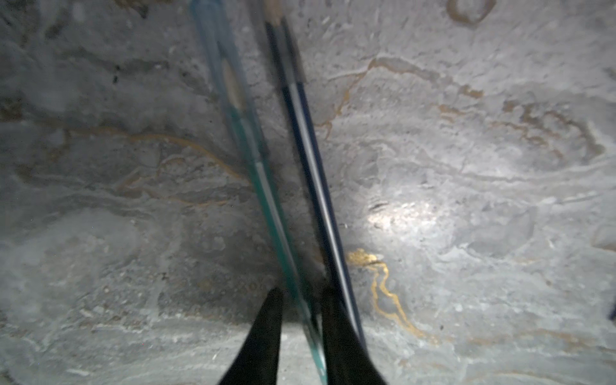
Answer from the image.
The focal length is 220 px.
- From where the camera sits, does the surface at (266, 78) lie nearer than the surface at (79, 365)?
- yes
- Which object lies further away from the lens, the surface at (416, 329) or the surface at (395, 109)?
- the surface at (416, 329)
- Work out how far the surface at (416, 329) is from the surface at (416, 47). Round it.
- ~10 centimeters
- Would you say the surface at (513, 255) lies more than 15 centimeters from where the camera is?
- no
